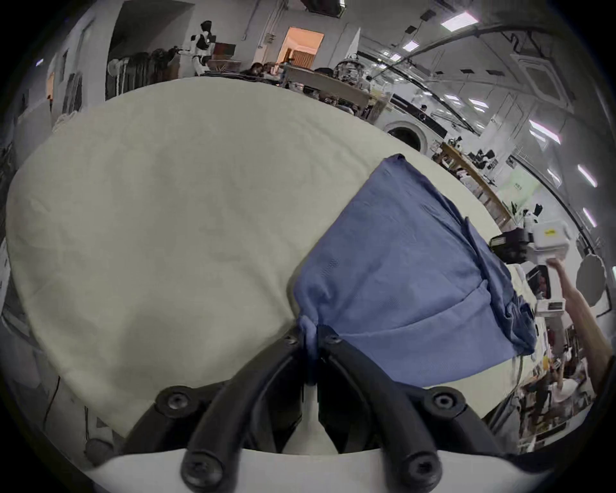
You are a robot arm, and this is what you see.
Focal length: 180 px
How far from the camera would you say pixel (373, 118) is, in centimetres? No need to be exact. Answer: 122cm
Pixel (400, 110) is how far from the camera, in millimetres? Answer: 1044mm
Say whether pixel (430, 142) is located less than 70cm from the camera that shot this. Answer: No
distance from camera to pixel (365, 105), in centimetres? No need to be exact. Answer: 123cm
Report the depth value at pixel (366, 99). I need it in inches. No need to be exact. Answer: 45in
